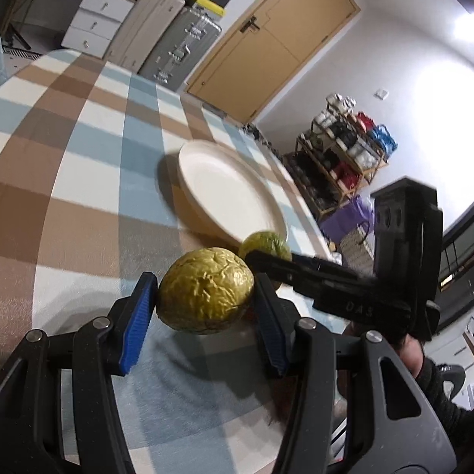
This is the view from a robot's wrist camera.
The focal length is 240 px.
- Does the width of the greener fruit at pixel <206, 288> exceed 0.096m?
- no
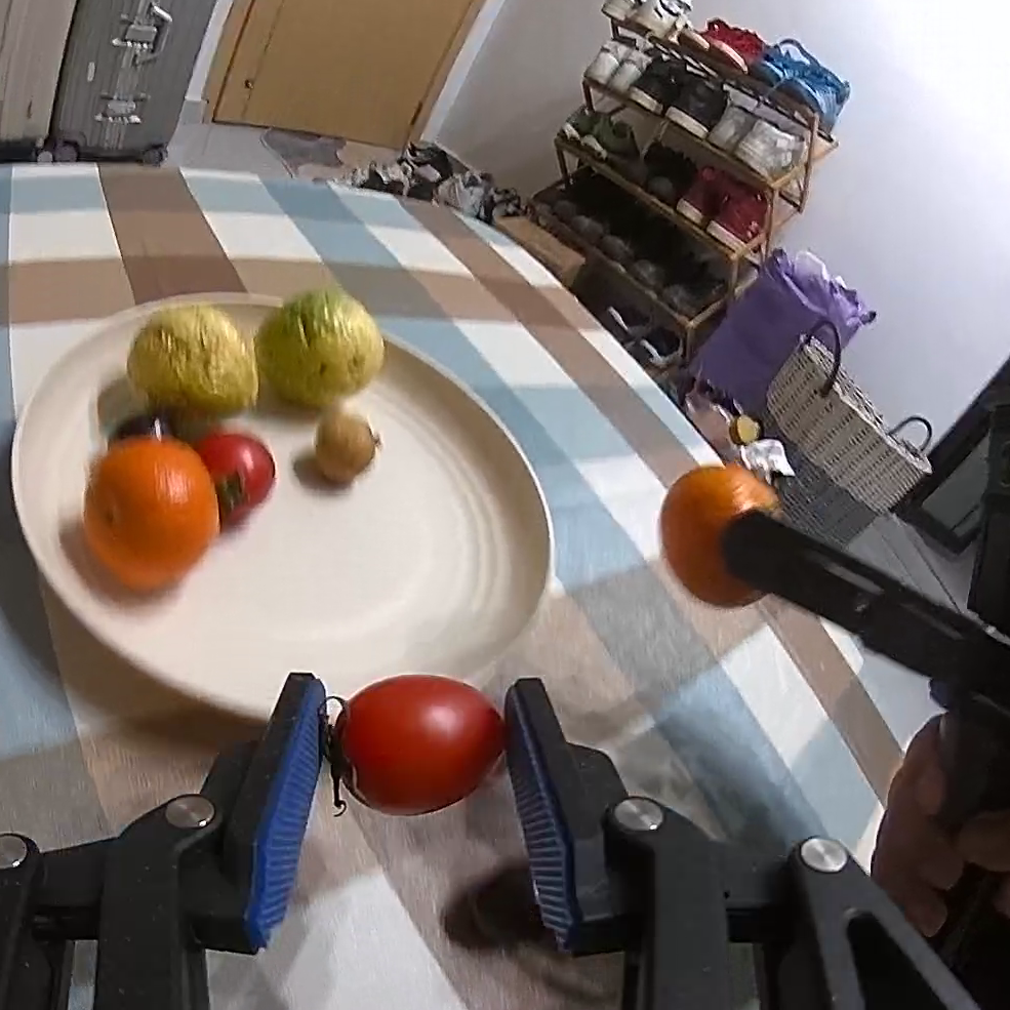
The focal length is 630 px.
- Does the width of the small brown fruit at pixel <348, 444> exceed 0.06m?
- no
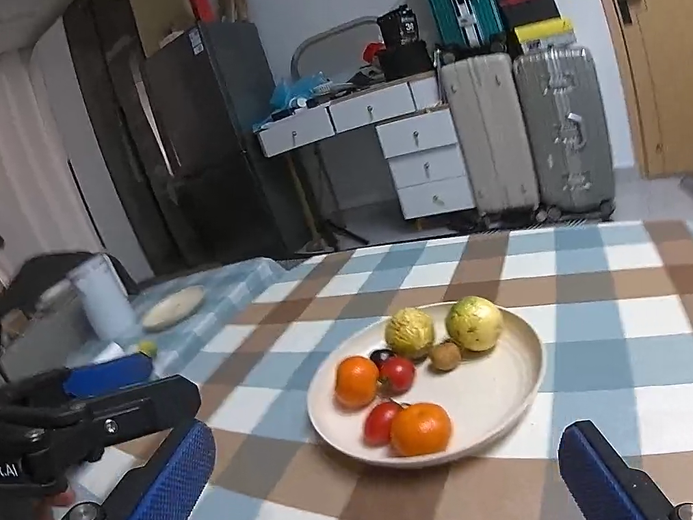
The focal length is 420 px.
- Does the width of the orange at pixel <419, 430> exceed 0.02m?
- yes
